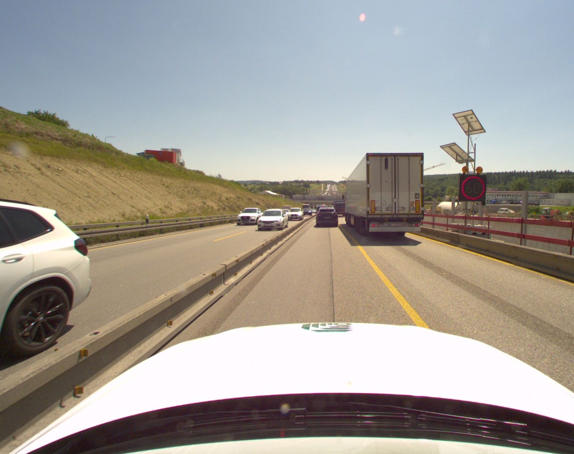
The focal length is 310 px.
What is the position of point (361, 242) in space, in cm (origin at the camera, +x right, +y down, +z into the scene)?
(331, 66, 1320)

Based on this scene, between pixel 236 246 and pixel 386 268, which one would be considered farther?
pixel 236 246

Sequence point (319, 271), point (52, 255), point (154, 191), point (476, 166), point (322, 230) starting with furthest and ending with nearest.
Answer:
1. point (154, 191)
2. point (322, 230)
3. point (476, 166)
4. point (319, 271)
5. point (52, 255)

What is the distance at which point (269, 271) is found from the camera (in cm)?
748

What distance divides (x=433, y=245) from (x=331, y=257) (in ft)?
16.3

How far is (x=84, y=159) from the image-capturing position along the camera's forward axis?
29666mm

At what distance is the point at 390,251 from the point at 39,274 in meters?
9.12

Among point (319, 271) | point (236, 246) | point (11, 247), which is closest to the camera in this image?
point (11, 247)

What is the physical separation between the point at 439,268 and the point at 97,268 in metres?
6.85

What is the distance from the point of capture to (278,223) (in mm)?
22034

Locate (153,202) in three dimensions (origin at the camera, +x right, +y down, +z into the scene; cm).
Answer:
(-1217, -233, 3014)

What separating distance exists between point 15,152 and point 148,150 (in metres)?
54.7

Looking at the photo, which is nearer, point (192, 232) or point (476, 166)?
point (476, 166)

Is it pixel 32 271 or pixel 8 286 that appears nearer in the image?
pixel 8 286

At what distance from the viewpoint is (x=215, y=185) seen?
6391cm

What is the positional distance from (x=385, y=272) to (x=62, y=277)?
5.82m

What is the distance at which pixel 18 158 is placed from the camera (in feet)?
72.6

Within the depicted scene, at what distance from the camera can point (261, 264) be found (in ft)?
28.1

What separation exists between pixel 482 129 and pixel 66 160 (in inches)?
1206

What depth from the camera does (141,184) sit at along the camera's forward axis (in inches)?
1314

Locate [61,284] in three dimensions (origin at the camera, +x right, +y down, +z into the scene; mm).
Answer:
(-2557, 643, 3935)

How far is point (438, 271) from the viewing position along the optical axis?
6.99 metres

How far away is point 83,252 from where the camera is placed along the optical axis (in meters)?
4.27
